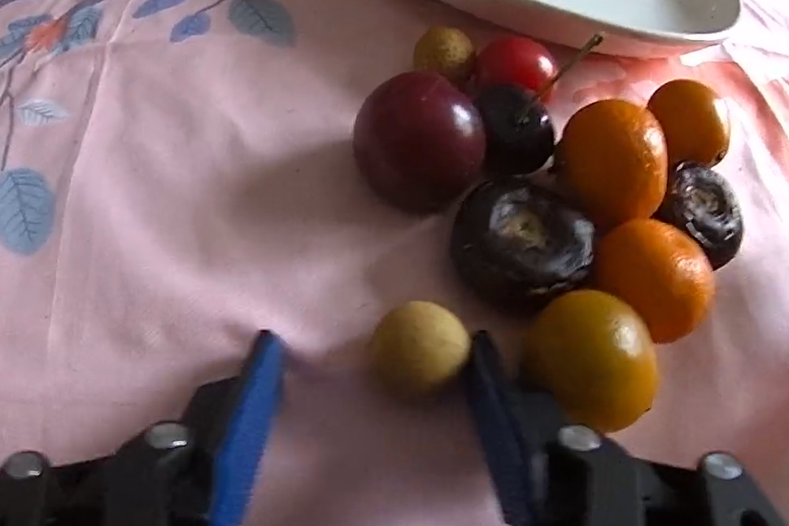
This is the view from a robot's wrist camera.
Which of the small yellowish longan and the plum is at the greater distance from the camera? plum
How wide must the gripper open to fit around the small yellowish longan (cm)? 2.4
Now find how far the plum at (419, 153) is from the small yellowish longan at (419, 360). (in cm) 5.7
